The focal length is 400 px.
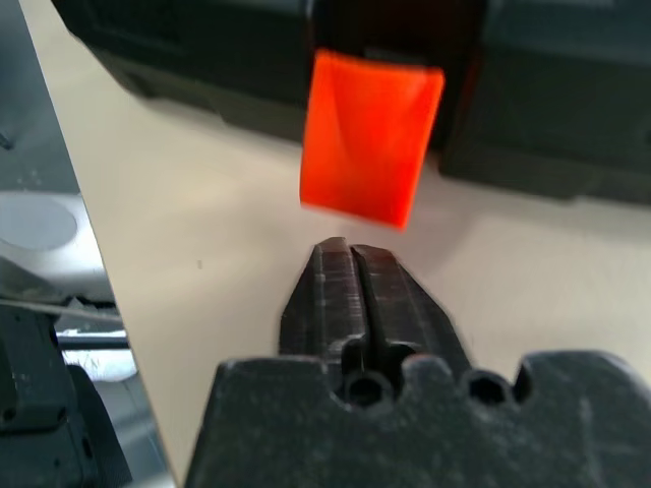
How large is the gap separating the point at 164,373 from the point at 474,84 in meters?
0.113

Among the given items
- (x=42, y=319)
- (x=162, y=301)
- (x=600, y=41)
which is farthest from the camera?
(x=42, y=319)

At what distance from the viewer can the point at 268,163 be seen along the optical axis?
146mm

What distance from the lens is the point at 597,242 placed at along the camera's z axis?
111 millimetres

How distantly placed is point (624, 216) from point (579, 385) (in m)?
0.082

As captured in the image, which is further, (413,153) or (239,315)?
(239,315)

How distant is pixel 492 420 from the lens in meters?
0.049

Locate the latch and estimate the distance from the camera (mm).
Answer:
(371, 137), 90 mm

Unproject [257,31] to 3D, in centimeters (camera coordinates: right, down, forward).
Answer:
(-1.6, -5.1, 9.7)

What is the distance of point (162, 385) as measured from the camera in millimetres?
117

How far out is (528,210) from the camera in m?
0.118

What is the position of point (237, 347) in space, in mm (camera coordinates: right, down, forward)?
(-25, 31, 119)

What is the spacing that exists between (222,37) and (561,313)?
0.113 meters

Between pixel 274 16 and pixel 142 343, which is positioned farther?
pixel 142 343

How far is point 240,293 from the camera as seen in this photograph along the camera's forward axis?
12.6 cm

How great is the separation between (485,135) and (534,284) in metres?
0.042

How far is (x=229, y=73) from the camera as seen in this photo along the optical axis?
4.47 inches

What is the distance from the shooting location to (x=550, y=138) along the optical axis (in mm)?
97
